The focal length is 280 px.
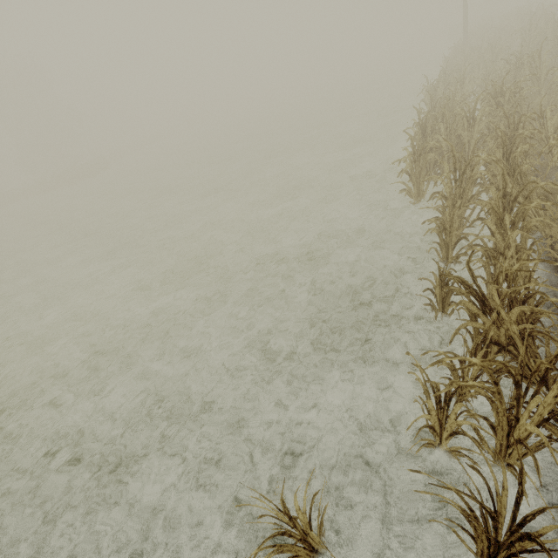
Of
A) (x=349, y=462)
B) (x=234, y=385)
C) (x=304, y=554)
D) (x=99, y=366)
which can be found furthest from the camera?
(x=99, y=366)

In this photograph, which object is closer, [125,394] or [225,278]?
[125,394]

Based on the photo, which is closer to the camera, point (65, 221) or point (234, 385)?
point (234, 385)

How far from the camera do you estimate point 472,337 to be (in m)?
3.20

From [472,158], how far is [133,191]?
24.6 m

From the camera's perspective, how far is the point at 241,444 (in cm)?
387

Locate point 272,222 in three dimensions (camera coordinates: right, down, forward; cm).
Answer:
(-23, -194, 963)

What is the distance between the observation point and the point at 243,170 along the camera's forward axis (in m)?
17.5

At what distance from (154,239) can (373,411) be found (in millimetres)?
11309

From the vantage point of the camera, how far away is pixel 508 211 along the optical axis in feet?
13.4

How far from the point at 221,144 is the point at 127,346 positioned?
28.9 meters

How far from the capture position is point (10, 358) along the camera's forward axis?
25.2ft

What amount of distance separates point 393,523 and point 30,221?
3465 cm

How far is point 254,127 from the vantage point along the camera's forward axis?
3350 cm

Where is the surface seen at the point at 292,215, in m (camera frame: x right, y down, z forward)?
(0.46, -2.17, 9.57)

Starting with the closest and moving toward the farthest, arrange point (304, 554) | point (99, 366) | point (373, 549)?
point (304, 554) < point (373, 549) < point (99, 366)

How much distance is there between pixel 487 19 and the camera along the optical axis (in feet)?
96.3

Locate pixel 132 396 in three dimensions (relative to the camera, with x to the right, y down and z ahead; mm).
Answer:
(-2730, 2192, 5215)

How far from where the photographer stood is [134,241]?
1269cm

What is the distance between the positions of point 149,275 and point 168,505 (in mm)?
7091

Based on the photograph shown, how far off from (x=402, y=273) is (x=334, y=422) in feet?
10.6

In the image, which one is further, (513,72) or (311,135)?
(311,135)

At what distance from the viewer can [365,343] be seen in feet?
14.9
